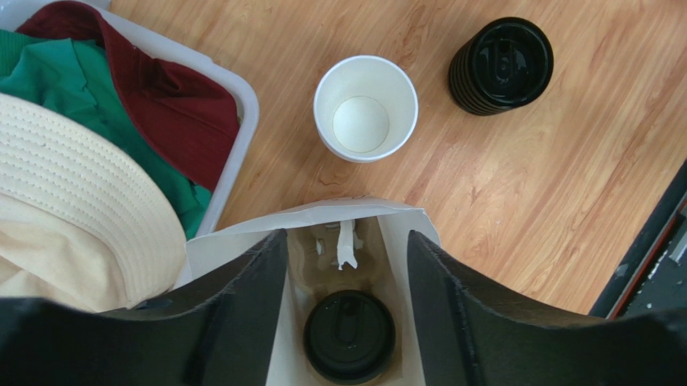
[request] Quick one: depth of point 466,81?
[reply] 14.1 inches
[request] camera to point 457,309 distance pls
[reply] 3.1 inches
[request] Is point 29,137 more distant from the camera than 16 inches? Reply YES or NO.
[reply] NO
